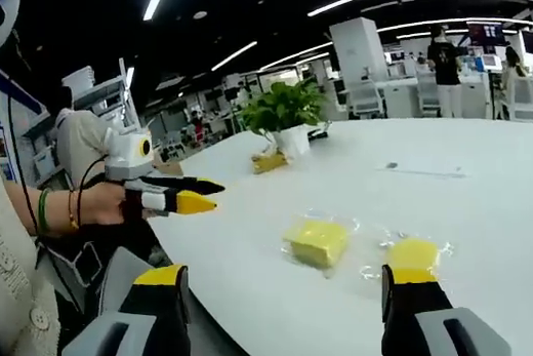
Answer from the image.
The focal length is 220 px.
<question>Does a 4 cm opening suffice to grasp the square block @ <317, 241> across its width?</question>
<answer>Nope</answer>
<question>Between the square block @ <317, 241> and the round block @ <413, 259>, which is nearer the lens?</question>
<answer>The round block is the nearer one.</answer>
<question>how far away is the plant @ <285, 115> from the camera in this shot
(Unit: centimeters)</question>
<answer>That's 83.1 cm.</answer>
